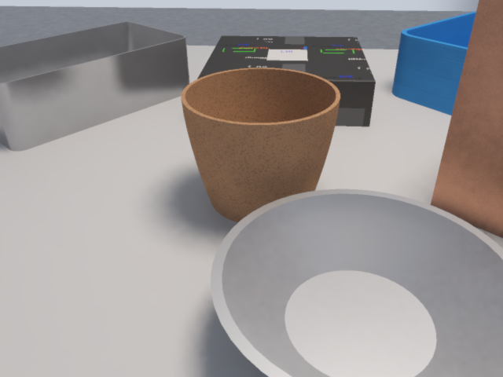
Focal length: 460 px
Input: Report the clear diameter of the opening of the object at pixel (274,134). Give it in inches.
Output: 4 in.
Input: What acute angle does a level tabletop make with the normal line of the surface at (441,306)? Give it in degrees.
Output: 47°.
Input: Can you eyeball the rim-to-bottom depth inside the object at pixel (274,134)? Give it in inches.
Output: 3 in.
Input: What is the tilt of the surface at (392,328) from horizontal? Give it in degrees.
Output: 0°.
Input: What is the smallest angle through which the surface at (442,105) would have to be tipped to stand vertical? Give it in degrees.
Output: 0°.
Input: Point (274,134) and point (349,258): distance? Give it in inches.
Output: 3 in.
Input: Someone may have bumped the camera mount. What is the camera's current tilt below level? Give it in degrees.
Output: 32°.
